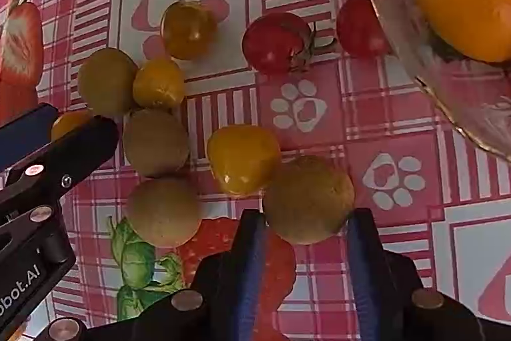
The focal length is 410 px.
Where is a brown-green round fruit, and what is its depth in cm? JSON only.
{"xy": [307, 199], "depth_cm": 11.3}
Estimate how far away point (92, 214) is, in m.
0.160
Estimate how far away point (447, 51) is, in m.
0.115
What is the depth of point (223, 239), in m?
0.141
